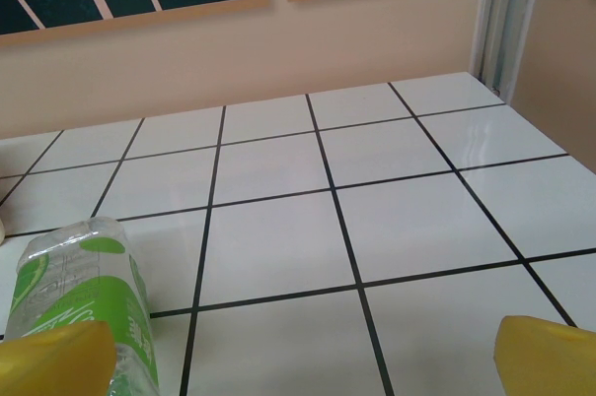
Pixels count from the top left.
Input: How big is the gap between the gripper tips and the green label located at [104, 297], in cm? Just the number.
Output: 12.0
